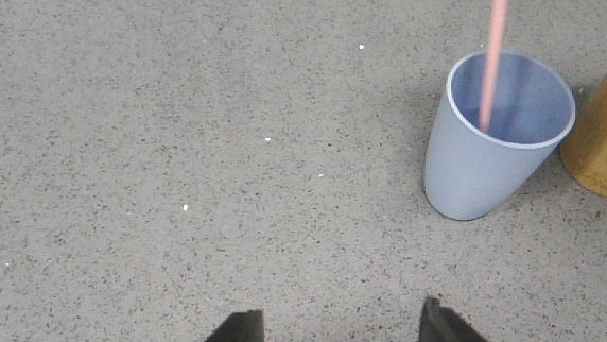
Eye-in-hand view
How wide should I open the fingers to get around the cup? In meters, please. It's about 0.072 meters across.
Sanity check: how long is the cup really? In meters, please. around 0.115 meters
how far is it the cup located at x=467, y=171 to the chopstick located at x=490, y=65
In meters, please. The distance is about 0.064 meters.
